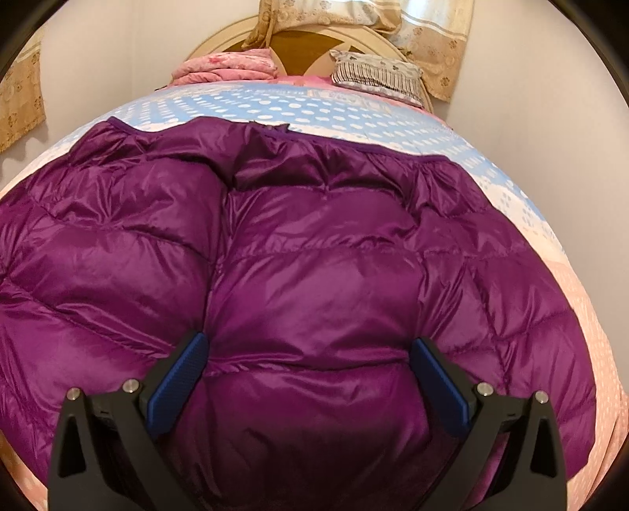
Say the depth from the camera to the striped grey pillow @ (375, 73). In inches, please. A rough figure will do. The depth is 40 in.
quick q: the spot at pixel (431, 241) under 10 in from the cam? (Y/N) Y.
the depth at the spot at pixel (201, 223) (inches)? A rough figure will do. 4 in.
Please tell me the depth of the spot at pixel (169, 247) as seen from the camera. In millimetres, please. 99 mm, roughly.
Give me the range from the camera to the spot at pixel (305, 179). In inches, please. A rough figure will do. 6 in from the camera.
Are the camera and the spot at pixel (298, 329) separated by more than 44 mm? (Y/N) Y.
